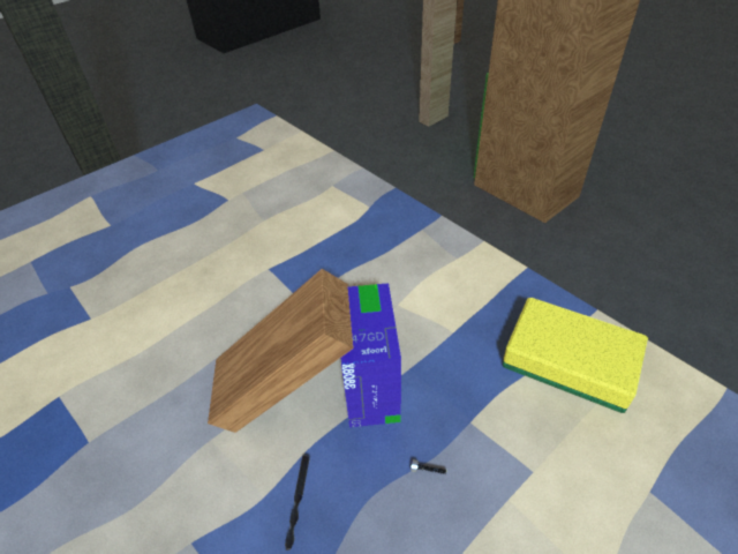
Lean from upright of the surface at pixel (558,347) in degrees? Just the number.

90

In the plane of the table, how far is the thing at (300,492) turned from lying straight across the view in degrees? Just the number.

84

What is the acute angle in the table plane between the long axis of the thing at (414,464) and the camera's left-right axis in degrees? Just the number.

12

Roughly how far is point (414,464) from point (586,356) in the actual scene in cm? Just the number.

15.0

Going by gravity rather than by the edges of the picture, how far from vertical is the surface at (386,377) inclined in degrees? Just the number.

0

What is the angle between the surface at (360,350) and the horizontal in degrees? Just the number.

0

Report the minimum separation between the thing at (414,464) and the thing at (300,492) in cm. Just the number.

7.0

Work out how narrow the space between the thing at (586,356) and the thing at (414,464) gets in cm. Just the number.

9.8

